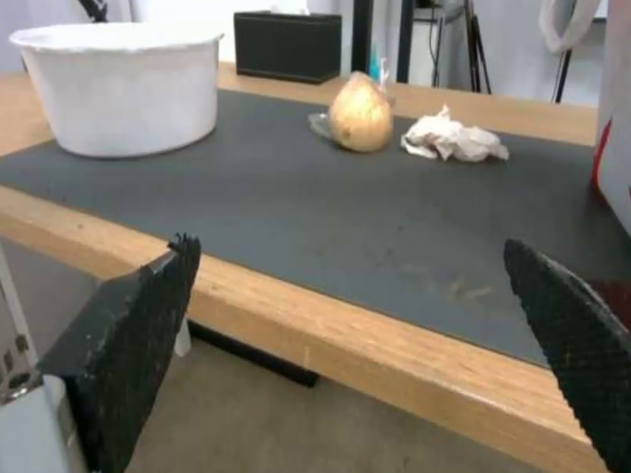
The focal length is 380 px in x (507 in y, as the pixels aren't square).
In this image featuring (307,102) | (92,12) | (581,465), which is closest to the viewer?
(581,465)

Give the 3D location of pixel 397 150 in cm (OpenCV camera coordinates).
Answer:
(10.1, -8.1, 46.7)

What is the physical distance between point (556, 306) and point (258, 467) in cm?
106.7

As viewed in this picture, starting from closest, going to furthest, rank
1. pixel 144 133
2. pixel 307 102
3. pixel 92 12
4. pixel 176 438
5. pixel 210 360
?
pixel 144 133, pixel 307 102, pixel 92 12, pixel 176 438, pixel 210 360

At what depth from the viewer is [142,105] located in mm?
406

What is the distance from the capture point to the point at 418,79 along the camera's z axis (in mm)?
1826

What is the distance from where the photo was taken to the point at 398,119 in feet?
1.890

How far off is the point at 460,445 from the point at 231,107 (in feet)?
3.105

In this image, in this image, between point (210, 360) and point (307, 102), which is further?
point (210, 360)

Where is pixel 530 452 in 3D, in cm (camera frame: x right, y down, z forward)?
(11.1, 8.3, 18.8)

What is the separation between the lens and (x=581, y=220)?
330mm

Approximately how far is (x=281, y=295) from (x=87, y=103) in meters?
0.286

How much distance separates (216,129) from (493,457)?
1.011m

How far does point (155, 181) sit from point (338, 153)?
0.669ft

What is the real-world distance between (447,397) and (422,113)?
472 mm

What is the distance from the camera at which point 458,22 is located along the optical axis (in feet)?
7.441

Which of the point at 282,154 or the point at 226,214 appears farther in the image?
the point at 282,154

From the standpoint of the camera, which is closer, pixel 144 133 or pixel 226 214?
pixel 226 214

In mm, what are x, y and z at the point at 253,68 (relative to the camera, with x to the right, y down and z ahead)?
(-133, -272, 821)

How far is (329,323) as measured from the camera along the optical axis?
232mm

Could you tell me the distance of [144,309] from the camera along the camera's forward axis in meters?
0.092

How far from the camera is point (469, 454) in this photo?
3.465 feet

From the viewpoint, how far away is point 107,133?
41.1 centimetres
